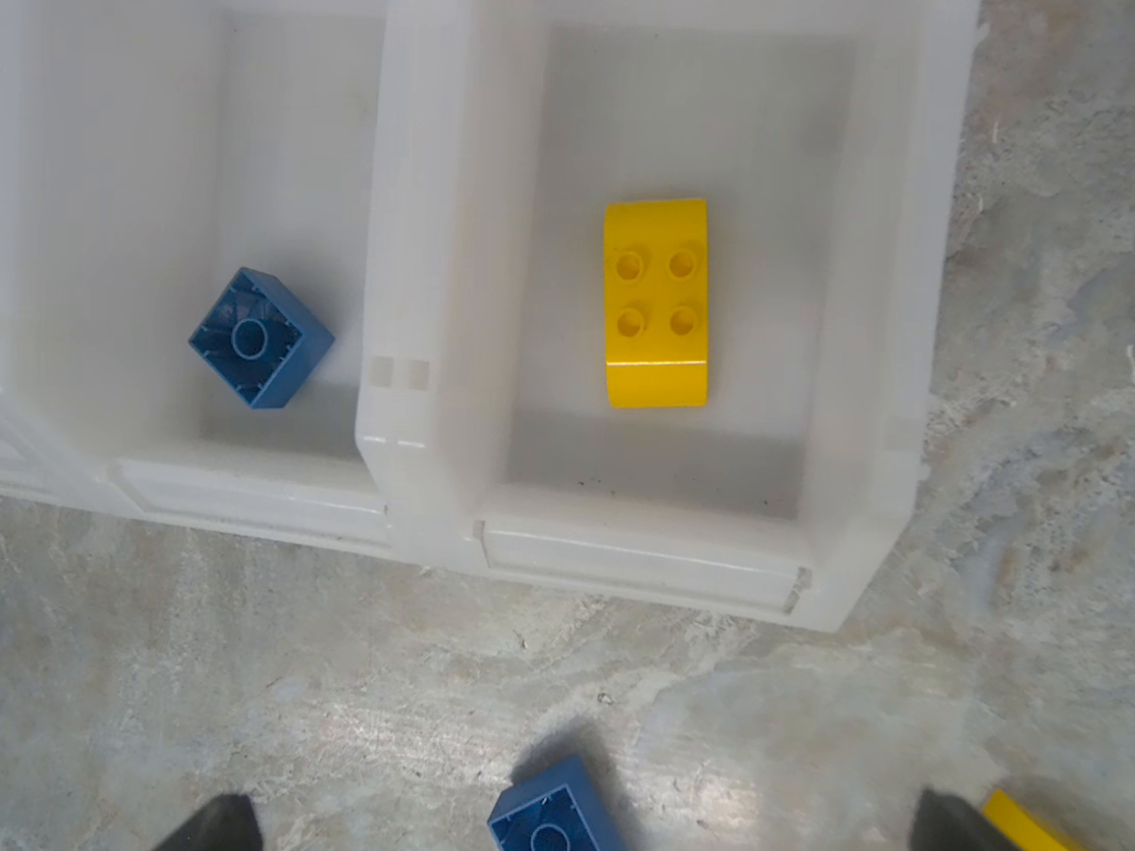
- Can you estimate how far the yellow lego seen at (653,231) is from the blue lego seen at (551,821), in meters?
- about 0.181 m
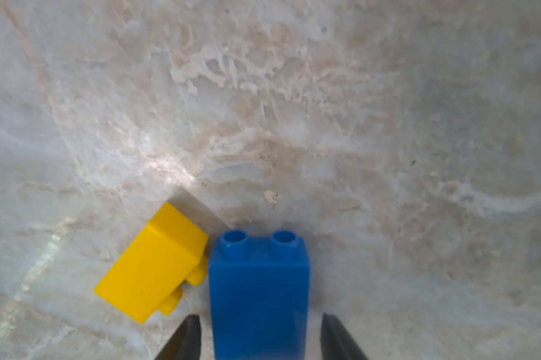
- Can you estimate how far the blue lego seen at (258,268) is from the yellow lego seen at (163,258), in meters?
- about 0.028 m
